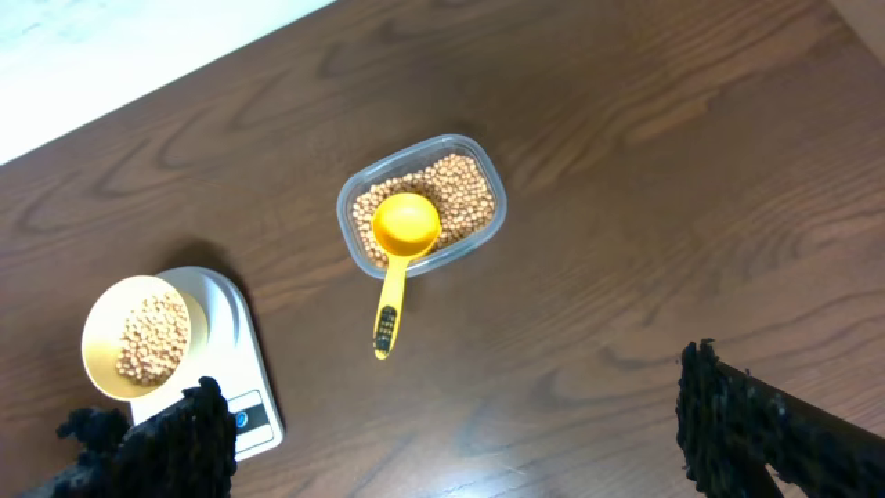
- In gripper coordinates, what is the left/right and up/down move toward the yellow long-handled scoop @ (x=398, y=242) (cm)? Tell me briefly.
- Move 4.1 centimeters to the left and 10.8 centimeters down.
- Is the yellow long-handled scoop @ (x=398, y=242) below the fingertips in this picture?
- No.
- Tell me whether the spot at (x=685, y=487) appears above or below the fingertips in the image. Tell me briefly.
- In the image, the spot at (x=685, y=487) is below the fingertips.
